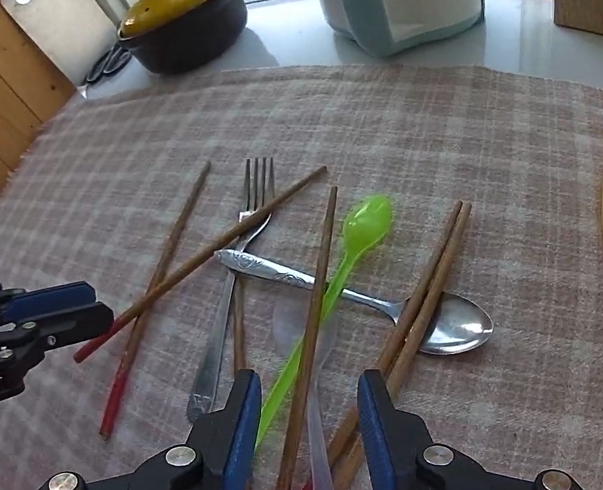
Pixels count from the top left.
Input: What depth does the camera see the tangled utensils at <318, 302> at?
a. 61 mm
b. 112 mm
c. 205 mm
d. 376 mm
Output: c
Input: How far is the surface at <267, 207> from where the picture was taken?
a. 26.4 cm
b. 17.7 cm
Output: a
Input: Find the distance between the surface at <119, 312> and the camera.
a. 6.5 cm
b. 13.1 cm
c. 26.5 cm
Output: c
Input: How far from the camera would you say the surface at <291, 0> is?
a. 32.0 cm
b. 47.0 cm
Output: b
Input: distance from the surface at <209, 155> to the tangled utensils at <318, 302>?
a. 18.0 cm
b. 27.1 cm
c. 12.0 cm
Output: a
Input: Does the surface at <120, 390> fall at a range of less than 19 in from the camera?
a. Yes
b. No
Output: a
